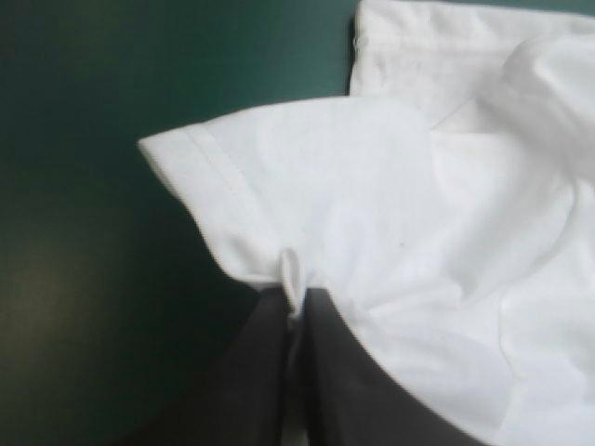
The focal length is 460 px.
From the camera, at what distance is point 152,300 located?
0.192 metres

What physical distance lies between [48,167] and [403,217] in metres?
0.147

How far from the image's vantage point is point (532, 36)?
0.211 m

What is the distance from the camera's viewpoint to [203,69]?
20.2cm

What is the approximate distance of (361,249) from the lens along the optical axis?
172 mm

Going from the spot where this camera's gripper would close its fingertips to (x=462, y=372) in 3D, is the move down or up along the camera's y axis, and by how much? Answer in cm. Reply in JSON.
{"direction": "down", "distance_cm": 3.3}

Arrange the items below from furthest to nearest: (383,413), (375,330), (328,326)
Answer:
(375,330)
(328,326)
(383,413)

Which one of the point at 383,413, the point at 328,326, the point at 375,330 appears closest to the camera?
the point at 383,413

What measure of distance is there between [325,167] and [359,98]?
3.6 centimetres

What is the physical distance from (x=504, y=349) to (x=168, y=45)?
18.7 centimetres

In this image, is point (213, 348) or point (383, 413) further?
point (213, 348)

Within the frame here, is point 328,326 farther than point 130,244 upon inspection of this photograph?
No

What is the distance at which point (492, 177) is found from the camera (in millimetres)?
196

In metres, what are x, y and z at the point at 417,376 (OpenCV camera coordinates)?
(0.045, 0.065, 0.169)

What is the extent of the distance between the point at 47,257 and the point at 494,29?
21.8cm

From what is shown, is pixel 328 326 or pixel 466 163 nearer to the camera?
pixel 328 326

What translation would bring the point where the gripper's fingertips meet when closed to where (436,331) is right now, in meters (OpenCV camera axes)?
(0.053, 0.018, 0.056)

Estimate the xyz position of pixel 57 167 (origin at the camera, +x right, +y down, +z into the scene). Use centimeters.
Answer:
(-9.9, -1.4, 19.4)

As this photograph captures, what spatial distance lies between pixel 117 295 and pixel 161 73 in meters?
0.096

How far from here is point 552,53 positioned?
19.5 centimetres

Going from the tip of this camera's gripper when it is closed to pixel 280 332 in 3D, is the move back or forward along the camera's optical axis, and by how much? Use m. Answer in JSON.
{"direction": "back", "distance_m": 0.027}

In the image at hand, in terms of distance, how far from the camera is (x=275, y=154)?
0.165 m

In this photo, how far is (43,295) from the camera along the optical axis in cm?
18.9

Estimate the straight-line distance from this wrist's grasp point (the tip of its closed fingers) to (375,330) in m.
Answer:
0.058

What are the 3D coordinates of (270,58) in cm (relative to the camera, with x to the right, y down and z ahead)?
(-1.1, -6.4, 20.6)

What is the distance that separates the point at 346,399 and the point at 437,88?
6.60 inches

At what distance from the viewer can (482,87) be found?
8.16 inches
